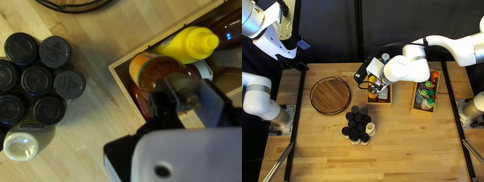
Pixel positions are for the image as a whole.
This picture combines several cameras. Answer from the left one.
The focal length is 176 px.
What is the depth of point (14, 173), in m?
0.37
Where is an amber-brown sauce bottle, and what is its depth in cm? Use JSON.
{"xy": [160, 69], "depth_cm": 18.5}
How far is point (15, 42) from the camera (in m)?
0.24
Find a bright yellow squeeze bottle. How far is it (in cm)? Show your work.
Pixel: (187, 44)
Edge pixels: (177, 33), (195, 61)
Apparent span = √((195 - 177)² + (61 - 33)²) = 33 px
True span ≈ 4.5 cm
Distance = focal length · true span / apparent span = 176 · 4.5 / 33 = 24.0 cm
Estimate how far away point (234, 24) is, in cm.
23.2
